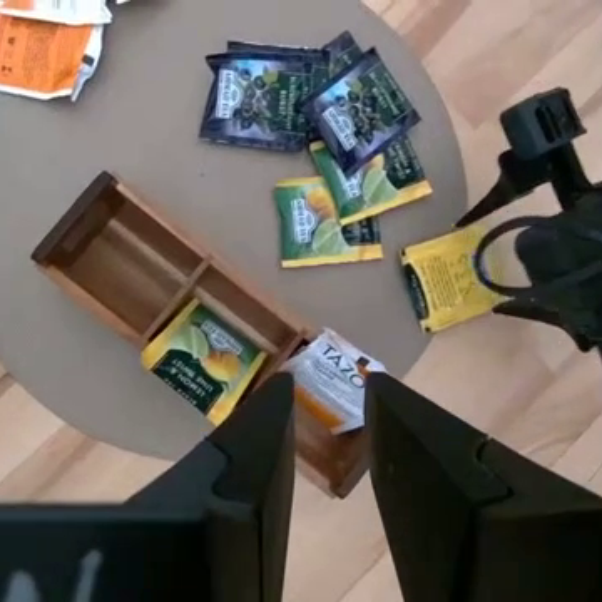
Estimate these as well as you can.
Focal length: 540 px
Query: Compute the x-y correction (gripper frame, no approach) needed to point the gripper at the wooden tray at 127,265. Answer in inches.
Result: left by 4.7 / down by 1.9
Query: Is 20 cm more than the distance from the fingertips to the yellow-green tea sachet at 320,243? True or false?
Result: False.
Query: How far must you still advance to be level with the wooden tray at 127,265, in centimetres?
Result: 26.9
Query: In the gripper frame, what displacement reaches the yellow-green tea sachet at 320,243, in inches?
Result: right by 0.7 / down by 1.5 / forward by 11.5
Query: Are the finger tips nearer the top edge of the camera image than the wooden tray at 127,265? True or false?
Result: False.
